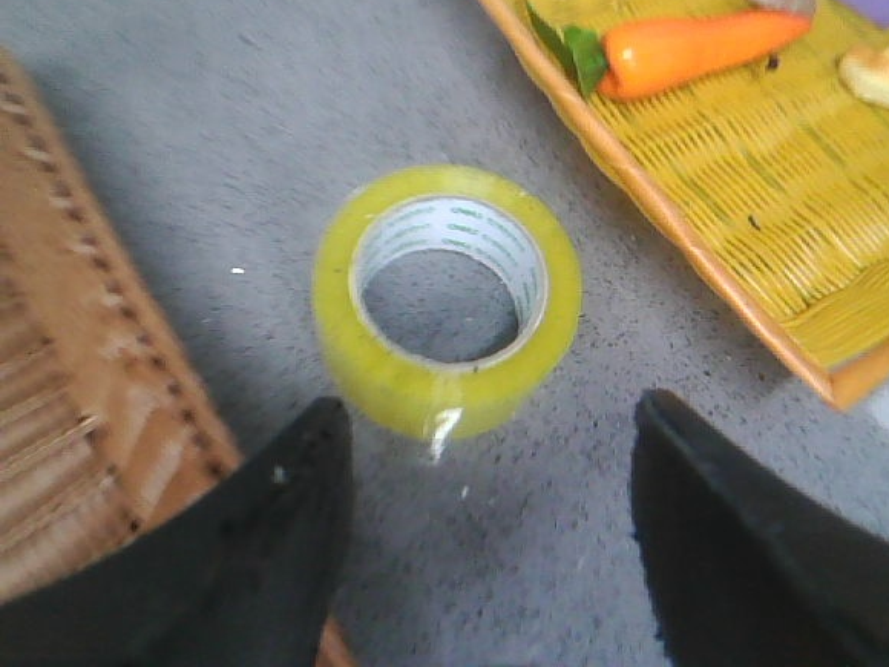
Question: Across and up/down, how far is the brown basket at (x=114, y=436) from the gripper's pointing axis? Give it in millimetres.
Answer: 141 mm to the left / 89 mm down

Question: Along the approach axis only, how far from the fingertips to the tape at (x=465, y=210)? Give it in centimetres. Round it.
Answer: 22 cm

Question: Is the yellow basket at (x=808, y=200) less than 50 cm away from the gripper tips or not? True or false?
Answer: True

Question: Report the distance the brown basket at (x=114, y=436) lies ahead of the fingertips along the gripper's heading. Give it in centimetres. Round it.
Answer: 15 cm

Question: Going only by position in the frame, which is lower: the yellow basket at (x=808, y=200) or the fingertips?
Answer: The fingertips

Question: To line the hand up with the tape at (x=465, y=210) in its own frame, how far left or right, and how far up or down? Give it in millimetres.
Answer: 8 mm to the left / 21 mm down

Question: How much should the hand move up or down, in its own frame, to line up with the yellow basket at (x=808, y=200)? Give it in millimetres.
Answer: 37 mm down

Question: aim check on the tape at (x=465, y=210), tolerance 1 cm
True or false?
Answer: False

